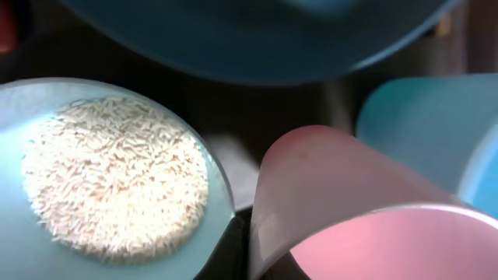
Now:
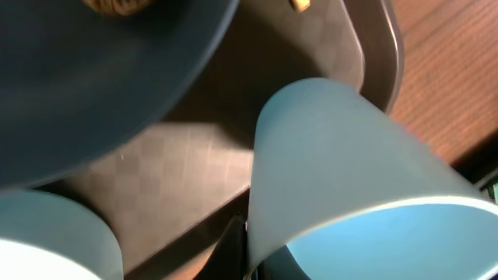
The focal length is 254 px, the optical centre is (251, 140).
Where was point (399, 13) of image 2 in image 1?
out of view
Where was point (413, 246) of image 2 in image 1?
out of view
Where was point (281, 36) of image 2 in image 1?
[413, 54]
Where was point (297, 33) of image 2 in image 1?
[425, 57]
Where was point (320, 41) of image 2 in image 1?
[438, 70]
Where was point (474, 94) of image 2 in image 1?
out of view
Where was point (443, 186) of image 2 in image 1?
on the gripper
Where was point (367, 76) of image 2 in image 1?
hidden
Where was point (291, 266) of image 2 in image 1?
on the gripper
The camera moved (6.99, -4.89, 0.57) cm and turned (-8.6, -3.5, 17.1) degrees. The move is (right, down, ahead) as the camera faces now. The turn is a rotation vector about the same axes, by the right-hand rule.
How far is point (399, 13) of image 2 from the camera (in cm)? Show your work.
Same point in image 1: out of view, so can't triangulate
Estimated depth ≈ 14.1 cm
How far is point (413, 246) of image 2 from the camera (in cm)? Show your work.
Same point in image 1: out of view, so can't triangulate
Estimated depth ≈ 9.6 cm
